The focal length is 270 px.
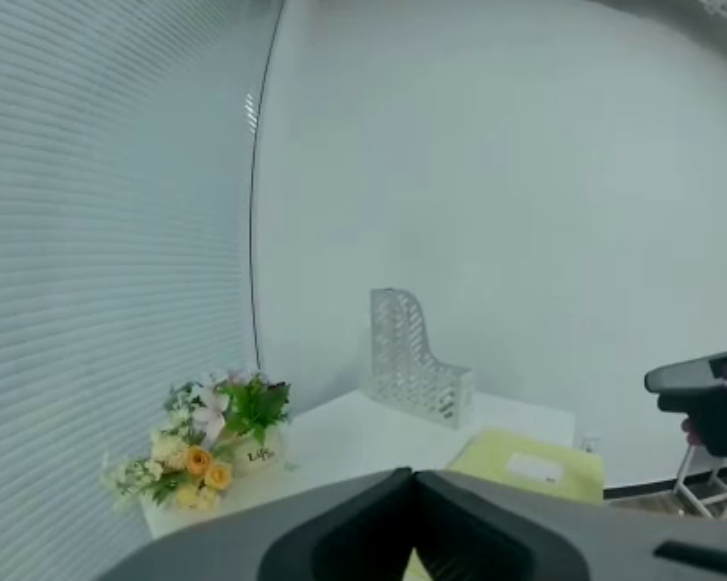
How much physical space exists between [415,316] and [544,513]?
0.630 meters

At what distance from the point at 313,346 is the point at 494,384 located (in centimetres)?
78.3

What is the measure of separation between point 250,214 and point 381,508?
1002mm

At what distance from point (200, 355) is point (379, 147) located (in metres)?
0.998

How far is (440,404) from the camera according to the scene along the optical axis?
559 millimetres

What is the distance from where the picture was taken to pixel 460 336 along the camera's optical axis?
99.1cm

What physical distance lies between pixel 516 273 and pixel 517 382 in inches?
17.48

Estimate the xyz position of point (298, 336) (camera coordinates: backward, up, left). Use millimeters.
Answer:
(-1178, -194, 285)

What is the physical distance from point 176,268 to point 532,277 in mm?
1164

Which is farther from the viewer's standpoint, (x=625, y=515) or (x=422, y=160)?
(x=422, y=160)

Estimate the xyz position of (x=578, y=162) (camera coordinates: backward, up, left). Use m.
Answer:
(-0.853, 0.561, -0.824)

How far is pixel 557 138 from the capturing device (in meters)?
0.880

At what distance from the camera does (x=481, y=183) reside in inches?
38.39

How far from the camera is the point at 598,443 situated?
0.802m

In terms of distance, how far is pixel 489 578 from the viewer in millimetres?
42

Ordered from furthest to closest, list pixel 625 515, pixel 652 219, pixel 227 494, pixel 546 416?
pixel 652 219, pixel 546 416, pixel 227 494, pixel 625 515

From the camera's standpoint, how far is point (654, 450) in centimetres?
70.2

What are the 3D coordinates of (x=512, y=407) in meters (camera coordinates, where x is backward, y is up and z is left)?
(-0.599, -0.308, -0.393)

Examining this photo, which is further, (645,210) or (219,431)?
(645,210)

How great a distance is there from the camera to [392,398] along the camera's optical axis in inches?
26.09

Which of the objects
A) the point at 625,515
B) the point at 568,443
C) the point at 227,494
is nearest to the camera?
the point at 625,515

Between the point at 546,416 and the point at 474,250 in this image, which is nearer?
the point at 546,416

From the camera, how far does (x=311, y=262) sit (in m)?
1.161
